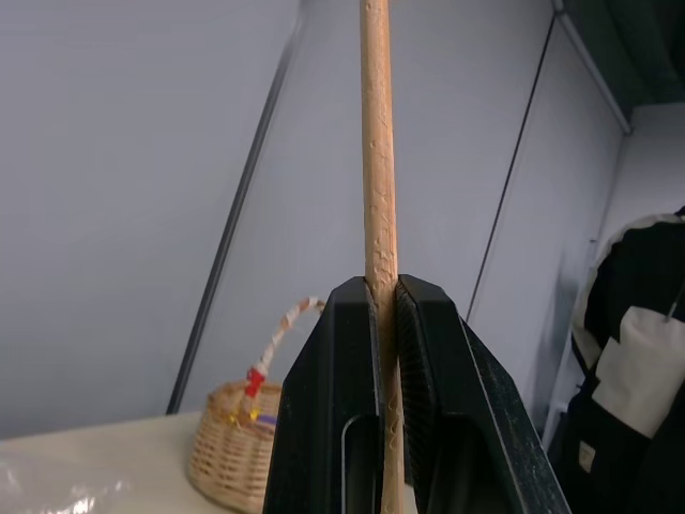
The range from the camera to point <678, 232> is 33 in.
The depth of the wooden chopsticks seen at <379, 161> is 4 in.
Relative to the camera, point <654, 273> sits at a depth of 33 in.
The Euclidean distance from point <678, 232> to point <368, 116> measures 40 in.
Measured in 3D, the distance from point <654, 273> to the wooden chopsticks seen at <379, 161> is 38 in.
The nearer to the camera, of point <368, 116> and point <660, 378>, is point <368, 116>.
